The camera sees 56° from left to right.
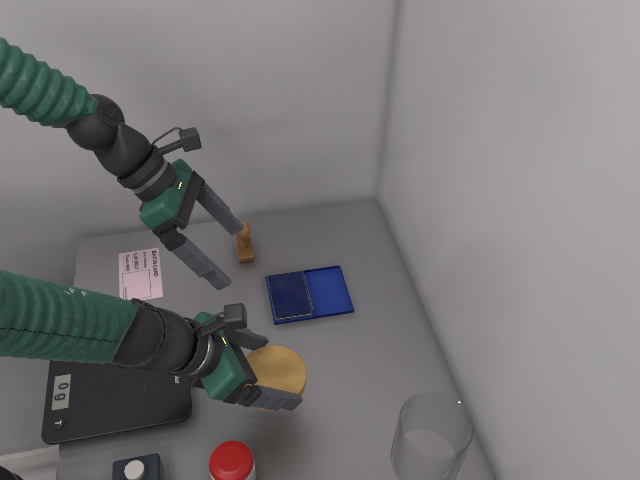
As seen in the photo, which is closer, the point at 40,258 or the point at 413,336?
the point at 413,336

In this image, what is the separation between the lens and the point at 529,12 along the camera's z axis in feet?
2.07

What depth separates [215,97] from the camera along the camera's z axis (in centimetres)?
106.3

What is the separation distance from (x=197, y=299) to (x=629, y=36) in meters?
0.81

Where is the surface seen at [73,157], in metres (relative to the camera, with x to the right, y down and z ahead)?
(-0.444, -0.148, 1.088)

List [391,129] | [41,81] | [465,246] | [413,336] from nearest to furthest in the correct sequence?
[41,81], [465,246], [413,336], [391,129]

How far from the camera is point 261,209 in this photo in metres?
1.27

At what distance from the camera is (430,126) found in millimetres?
949

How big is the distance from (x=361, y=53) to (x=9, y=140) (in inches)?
24.66

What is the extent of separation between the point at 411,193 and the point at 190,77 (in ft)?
1.42

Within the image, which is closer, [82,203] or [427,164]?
[427,164]

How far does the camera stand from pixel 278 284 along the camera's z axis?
110.6 centimetres

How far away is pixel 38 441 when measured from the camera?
1.71 metres

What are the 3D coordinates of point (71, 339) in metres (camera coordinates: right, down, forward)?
(-0.222, 0.089, 0.540)

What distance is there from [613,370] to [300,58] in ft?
2.35

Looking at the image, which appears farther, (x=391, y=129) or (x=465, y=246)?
(x=391, y=129)

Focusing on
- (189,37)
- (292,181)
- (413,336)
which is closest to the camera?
(189,37)

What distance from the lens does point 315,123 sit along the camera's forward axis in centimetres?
114.7

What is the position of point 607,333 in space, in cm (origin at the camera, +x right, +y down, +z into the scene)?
(27.3, 8.9, 57.3)

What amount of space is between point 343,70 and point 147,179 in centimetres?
45.2

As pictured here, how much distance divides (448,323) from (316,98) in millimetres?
467

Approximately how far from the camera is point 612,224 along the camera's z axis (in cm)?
54.4

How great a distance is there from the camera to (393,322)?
106.8 centimetres
